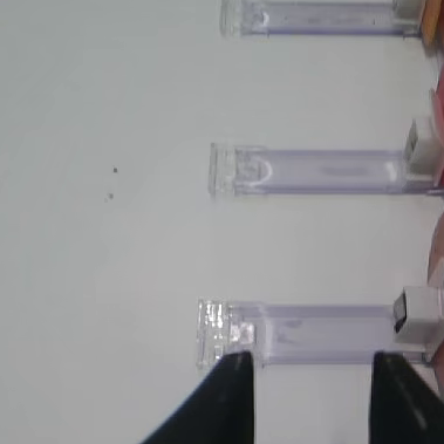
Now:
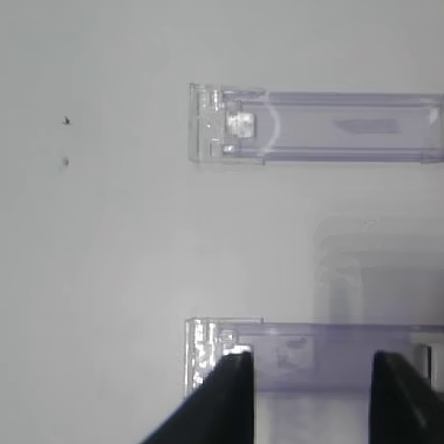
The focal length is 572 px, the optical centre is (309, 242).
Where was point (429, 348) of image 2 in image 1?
[403, 294]
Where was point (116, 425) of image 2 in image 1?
[132, 394]
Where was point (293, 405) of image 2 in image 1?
[292, 376]
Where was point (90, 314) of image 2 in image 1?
[119, 303]
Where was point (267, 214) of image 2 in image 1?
[269, 229]
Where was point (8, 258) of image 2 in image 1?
[56, 261]
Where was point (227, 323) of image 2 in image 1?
[233, 307]
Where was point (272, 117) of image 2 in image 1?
[273, 165]
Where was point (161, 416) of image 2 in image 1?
[173, 385]
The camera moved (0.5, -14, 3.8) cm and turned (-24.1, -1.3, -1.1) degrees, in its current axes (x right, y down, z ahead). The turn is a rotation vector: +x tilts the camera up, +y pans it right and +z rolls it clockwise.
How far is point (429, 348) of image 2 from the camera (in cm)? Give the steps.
Same point in image 1: (403, 294)
Lens distortion: small
With the camera's turn undone = (403, 294) rotated by (24.1, 1.3, 1.1) degrees = (423, 48)
Disparity in y = 48 - 348 = -300 px
Pixels from centre = 48 - 242 = -194 px
Depth = (focal length · move down - pixels from centre · move ahead) / disparity = (572 · (-14) - (-194) · 3.8) / (-300) = (-8008 - (-737.2)) / (-300) = -7270.8 / (-300) = 24.2 cm
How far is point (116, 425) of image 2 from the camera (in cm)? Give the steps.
Same point in image 1: (132, 394)
Lens distortion: small
With the camera's turn undone = (132, 394) rotated by (24.1, 1.3, 1.1) degrees = (149, 146)
Disparity in y = 146 - 425 = -279 px
Pixels from centre = 146 - 242 = -96 px
Depth = (focal length · move down - pixels from centre · move ahead) / disparity = (572 · (-14) - (-96) · 3.8) / (-279) = (-8008 - (-364.8)) / (-279) = -7643.2 / (-279) = 27.4 cm
